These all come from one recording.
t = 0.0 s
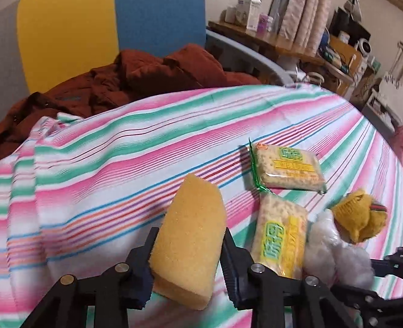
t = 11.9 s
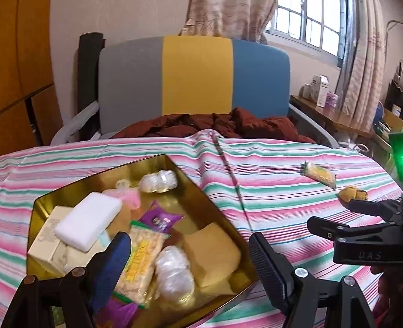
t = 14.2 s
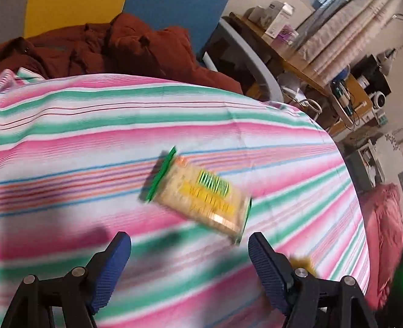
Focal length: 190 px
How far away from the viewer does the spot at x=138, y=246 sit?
approx. 14.4 cm
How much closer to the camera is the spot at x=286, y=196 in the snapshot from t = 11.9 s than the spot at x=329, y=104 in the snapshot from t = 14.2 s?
93.5 cm
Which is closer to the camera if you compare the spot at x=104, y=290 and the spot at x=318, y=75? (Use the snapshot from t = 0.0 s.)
the spot at x=104, y=290
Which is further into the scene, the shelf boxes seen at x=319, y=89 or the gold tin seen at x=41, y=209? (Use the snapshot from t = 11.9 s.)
the shelf boxes
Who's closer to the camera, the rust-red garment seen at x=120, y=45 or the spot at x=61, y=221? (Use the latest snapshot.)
the spot at x=61, y=221
